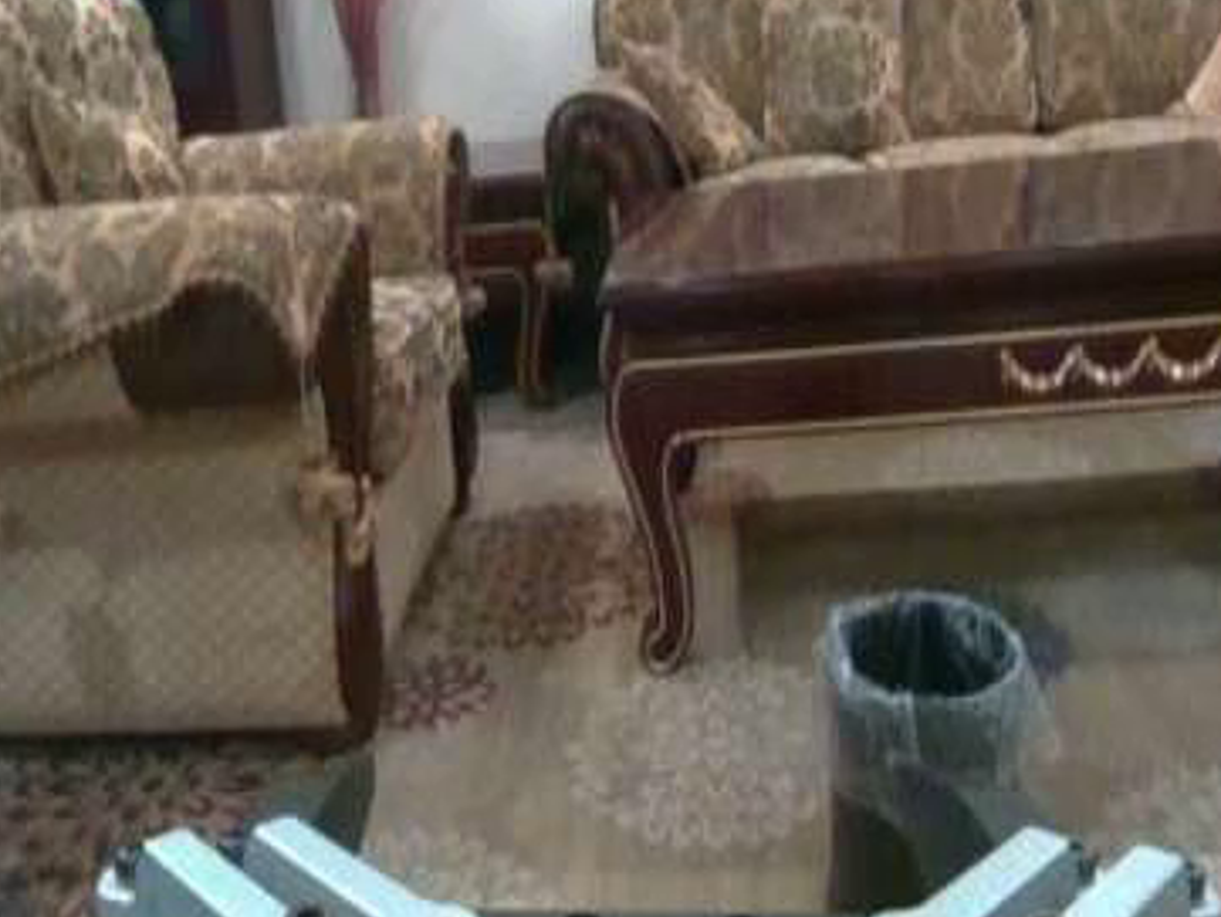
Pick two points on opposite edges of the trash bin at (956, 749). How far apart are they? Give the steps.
True size ≈ 20.9 cm
Endpoints: (834, 754), (1030, 746)
Size in the image = sqrt((1030 - 834)^2 + (754 - 746)^2) = 196 px
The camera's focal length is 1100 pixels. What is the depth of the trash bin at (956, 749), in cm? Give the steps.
Depth = focal length * true size / size in the image = 1100 * 20.9 / 196 = 117.3 cm
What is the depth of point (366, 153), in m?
2.348
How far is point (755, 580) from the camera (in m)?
2.095
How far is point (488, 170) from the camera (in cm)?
301.5
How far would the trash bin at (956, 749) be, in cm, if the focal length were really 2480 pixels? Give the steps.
Depth = focal length * true size / size in the image = 2480 * 20.9 / 196 = 264.4 cm
